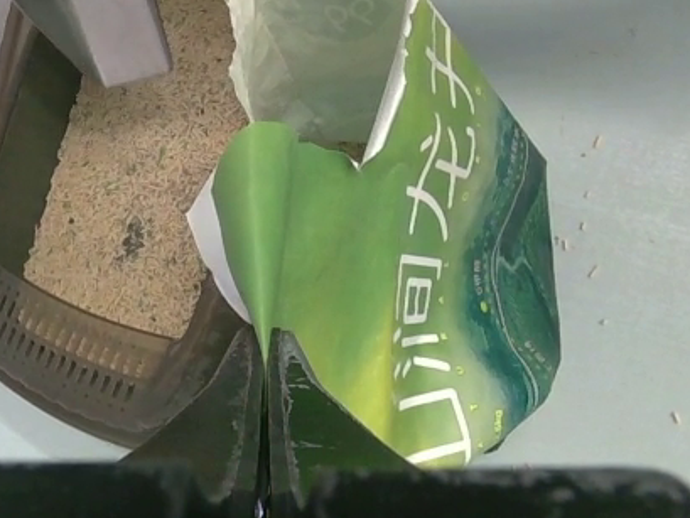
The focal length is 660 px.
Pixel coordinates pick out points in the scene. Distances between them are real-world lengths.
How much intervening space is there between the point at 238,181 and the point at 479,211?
0.140m

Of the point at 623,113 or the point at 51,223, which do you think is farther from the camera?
the point at 51,223

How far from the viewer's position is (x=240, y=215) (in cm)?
15.6

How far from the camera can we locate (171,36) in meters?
0.504

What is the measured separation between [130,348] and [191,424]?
33.6cm

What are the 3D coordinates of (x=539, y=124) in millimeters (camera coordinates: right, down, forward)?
(117, -83, 415)

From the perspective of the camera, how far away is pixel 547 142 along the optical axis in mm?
413

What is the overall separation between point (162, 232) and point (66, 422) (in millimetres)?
152

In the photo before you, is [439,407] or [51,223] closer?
[439,407]

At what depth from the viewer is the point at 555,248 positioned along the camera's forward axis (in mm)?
403

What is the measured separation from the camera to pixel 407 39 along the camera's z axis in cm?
20.5

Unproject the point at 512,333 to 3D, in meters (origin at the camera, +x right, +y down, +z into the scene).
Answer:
(0.070, 0.031, 0.290)

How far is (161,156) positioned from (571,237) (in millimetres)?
297

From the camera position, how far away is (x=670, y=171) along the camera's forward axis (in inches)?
15.33

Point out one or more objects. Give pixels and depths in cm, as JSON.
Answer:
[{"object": "litter box", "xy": [48, 360], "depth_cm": 42.1}]

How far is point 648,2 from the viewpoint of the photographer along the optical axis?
40.4 cm

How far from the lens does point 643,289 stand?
386 mm
